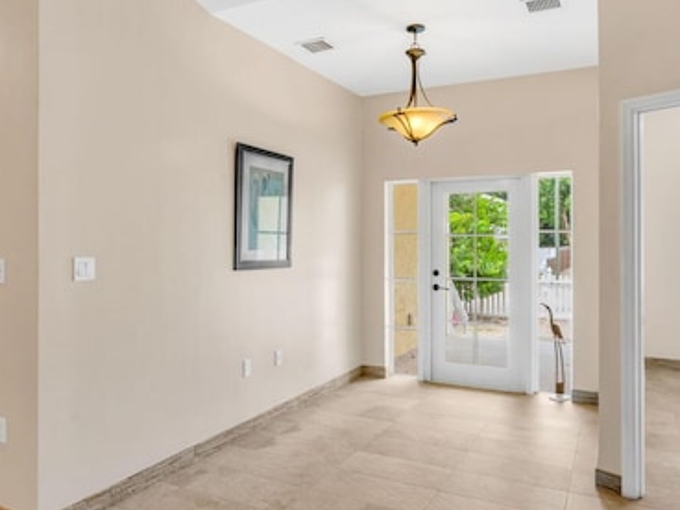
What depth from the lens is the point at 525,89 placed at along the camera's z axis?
207 inches

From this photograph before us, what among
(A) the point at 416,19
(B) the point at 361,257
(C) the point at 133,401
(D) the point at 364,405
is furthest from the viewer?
(B) the point at 361,257

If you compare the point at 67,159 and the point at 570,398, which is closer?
the point at 67,159

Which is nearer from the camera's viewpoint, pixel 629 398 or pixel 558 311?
pixel 629 398

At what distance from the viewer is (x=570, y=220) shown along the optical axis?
5.24 meters

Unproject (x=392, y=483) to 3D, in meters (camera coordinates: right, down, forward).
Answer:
(0.29, 1.30, 3.26)

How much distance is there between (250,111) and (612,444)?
3158 millimetres

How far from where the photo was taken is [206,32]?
3.71 metres

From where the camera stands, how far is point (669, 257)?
642 centimetres

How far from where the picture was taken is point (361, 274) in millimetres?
5938

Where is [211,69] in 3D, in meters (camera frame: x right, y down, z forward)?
(-0.85, -1.23, 3.76)

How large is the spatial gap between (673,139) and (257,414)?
529cm

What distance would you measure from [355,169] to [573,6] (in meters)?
2.58

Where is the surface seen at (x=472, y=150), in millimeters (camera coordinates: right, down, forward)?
(1231, -980, 5459)

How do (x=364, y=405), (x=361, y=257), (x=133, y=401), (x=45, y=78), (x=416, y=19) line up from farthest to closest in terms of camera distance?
1. (x=361, y=257)
2. (x=364, y=405)
3. (x=416, y=19)
4. (x=133, y=401)
5. (x=45, y=78)

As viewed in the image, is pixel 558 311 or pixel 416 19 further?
pixel 558 311

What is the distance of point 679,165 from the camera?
6.35 m

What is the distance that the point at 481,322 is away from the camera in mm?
5490

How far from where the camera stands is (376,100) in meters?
5.89

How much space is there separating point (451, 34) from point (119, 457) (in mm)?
3535

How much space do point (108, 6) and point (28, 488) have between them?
2.39 metres

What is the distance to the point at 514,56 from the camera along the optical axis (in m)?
4.69

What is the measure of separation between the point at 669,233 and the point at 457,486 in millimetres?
4577
